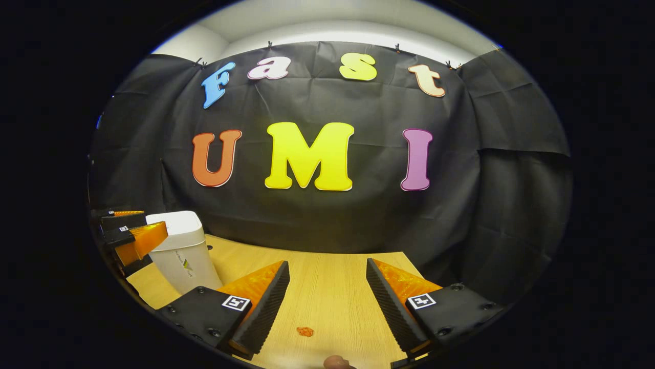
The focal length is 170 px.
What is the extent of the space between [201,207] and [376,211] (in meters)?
0.864

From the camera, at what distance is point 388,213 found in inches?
26.12

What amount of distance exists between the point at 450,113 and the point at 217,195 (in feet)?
4.075

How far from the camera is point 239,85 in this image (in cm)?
63.8

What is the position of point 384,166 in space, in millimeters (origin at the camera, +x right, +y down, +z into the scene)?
(226, -102, 638)

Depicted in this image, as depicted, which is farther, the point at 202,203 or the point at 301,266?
the point at 202,203

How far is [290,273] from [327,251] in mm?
222

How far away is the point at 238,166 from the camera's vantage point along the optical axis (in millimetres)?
655

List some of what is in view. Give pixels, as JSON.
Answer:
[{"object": "bin", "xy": [179, 246]}, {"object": "small orange crumpled paper", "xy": [305, 331]}]

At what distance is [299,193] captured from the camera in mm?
658

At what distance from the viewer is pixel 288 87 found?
0.651 m

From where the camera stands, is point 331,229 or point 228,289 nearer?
point 228,289

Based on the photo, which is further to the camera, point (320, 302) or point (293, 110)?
point (293, 110)

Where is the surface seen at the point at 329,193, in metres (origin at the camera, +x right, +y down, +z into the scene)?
(0.004, 0.020, 0.654)

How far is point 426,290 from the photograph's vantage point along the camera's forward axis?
75mm

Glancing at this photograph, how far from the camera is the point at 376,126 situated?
0.637 meters

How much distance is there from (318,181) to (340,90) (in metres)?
0.498

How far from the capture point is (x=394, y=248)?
0.681m
